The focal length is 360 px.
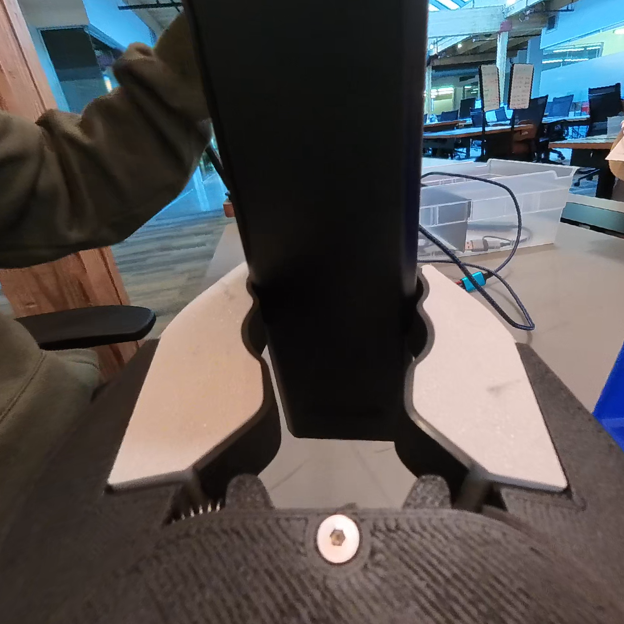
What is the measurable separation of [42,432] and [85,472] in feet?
0.877

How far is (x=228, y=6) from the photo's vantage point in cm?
6.8

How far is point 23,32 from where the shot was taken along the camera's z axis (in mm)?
749

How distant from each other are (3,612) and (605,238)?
0.632 m

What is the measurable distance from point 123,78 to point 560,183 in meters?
0.519

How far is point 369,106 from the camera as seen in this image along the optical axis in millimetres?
75

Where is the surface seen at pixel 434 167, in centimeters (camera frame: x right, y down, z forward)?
(22.6, -26.5, 61.2)

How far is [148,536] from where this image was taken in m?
0.058

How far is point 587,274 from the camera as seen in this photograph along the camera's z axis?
1.231 ft

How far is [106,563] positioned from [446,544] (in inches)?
1.88

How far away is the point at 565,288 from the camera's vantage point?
0.355m

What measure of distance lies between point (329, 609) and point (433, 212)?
1.489 ft

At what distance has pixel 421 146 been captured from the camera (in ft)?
0.264

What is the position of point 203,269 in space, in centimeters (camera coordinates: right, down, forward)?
(-84.0, -37.2, 293.6)

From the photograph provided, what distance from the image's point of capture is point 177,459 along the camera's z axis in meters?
0.068

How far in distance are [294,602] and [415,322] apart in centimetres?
7.2

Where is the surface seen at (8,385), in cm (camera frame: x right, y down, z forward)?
(-21.5, 5.0, 28.1)

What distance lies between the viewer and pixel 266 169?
86 millimetres
